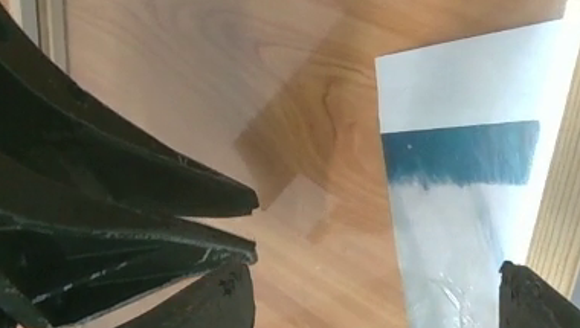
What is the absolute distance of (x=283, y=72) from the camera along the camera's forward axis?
27.0 cm

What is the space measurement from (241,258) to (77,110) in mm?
77

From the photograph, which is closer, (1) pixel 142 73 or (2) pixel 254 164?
(2) pixel 254 164

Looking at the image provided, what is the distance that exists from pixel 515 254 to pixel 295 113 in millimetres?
111

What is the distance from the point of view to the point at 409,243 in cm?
23.4

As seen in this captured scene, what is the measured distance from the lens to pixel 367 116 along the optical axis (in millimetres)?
242

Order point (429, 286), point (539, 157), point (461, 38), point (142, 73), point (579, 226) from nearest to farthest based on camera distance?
point (579, 226)
point (539, 157)
point (461, 38)
point (429, 286)
point (142, 73)

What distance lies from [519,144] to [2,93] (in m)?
0.164

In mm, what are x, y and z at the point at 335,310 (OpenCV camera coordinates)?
(20, 63, 277)

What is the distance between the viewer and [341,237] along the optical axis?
0.870 feet

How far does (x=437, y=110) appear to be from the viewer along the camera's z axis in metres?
0.213

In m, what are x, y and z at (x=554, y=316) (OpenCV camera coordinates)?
(0.043, 0.025, 0.099)

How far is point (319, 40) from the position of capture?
25.2cm

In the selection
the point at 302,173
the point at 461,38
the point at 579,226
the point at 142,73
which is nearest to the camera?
the point at 579,226

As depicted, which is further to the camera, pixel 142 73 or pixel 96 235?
pixel 142 73

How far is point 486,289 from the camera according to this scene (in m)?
0.208

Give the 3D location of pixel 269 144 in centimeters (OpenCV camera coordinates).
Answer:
(-0.8, -0.8, 28.5)

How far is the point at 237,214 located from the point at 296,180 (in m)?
0.028

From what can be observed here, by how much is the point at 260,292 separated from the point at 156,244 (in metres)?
0.088

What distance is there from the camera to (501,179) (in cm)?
19.5

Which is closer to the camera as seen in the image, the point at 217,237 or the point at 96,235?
the point at 96,235

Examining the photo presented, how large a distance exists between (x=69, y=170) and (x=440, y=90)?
0.449ft

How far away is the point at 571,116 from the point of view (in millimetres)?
149
